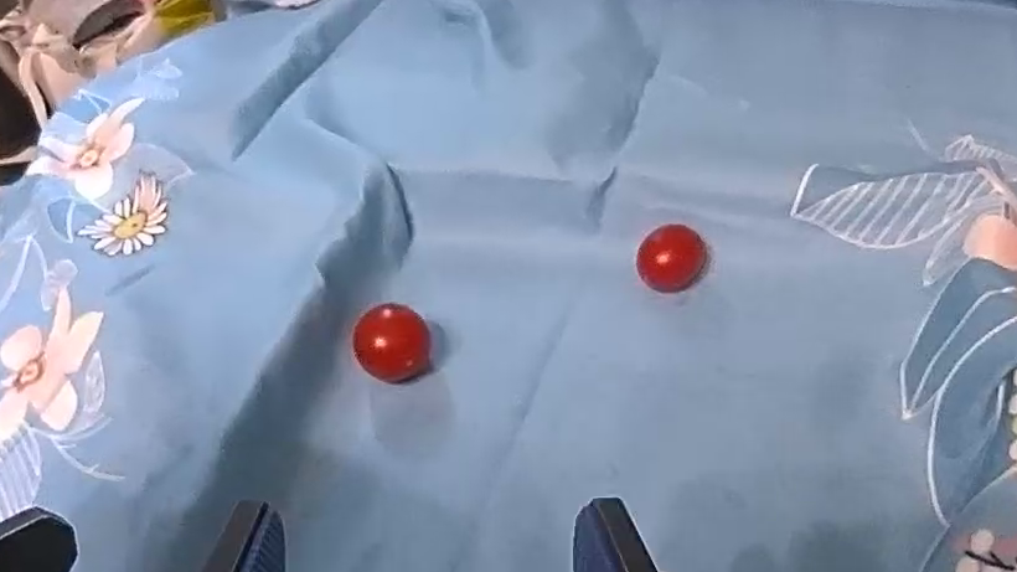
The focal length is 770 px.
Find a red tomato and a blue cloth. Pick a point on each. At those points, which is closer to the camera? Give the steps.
Red tomato: pixel (393, 339), depth ≈ 29.8 cm
Blue cloth: pixel (428, 87), depth ≈ 45.3 cm
Compare the depths: 29.8 < 45.3
Closer: red tomato
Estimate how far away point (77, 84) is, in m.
0.668
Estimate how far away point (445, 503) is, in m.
0.268
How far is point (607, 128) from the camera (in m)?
0.357
